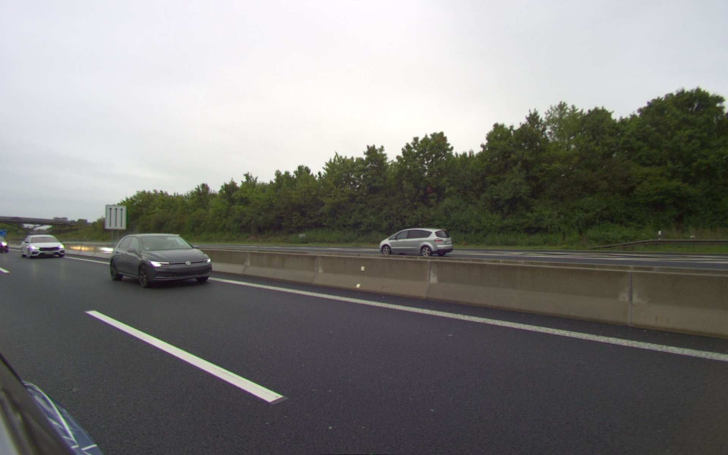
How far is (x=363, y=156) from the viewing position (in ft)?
163

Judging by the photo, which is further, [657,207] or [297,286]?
[657,207]

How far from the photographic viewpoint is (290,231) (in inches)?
2065

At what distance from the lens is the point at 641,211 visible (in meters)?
29.6

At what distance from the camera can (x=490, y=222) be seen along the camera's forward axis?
36112mm

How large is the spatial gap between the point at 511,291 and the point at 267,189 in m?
56.1

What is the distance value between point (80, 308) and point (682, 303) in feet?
34.3

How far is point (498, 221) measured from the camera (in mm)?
35762

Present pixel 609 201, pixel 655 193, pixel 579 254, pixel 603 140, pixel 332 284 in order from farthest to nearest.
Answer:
pixel 603 140, pixel 609 201, pixel 655 193, pixel 579 254, pixel 332 284

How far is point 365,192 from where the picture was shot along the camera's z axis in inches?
1817

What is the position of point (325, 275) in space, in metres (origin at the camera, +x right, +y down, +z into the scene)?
(-0.89, 1.27, 10.08)

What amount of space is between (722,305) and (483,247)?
1496cm

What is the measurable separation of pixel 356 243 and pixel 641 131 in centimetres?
2827

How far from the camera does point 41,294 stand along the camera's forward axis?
972 cm

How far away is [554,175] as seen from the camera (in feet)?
118

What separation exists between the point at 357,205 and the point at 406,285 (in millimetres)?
42795

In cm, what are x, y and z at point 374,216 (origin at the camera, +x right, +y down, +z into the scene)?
(188, -110, 4475)

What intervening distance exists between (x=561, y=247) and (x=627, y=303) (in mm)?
28145

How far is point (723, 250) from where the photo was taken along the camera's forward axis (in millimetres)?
23935

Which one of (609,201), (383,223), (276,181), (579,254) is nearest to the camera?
(579,254)

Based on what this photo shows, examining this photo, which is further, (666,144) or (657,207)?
(657,207)

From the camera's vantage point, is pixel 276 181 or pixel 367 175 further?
pixel 276 181

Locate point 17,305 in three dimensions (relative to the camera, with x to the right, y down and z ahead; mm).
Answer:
(-7420, 1664, 8226)
